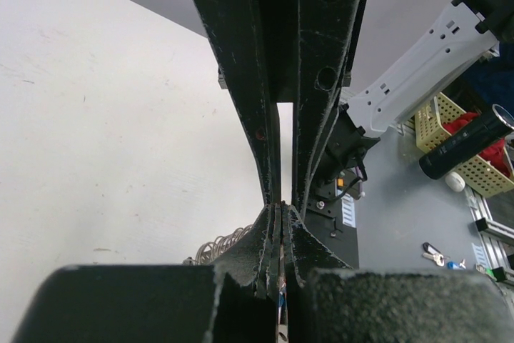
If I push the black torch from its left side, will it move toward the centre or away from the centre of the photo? away from the centre
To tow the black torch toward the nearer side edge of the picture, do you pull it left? no
